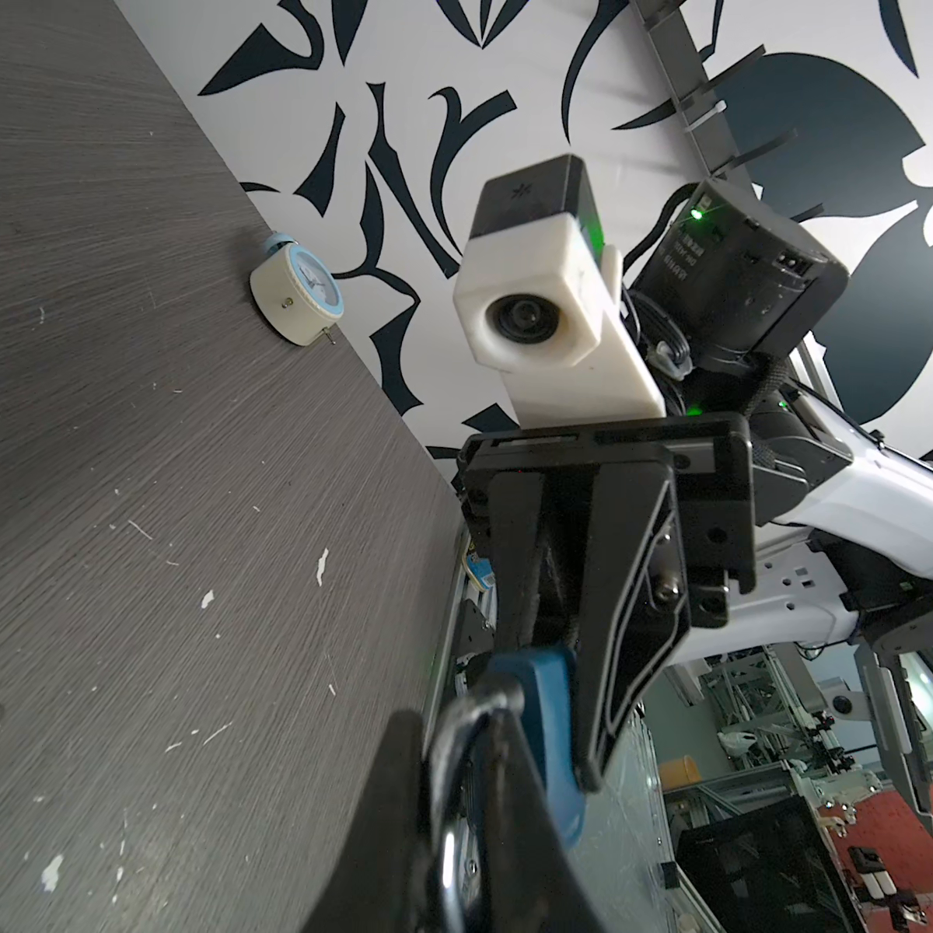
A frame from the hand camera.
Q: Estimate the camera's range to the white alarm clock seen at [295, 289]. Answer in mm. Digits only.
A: 490
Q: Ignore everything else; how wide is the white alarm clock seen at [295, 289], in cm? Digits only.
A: 8.0
